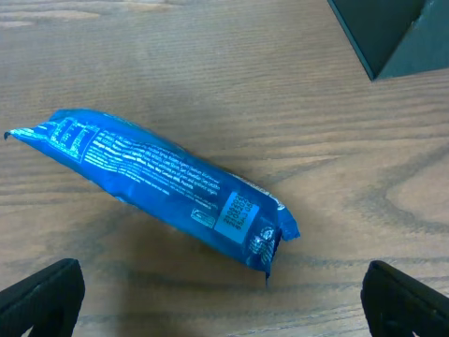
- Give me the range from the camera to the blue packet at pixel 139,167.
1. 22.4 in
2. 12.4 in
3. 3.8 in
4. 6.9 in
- 4. 6.9 in
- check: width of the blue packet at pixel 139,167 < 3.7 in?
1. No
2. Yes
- 2. Yes
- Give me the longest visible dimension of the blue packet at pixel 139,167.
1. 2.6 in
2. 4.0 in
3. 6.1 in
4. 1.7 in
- 3. 6.1 in
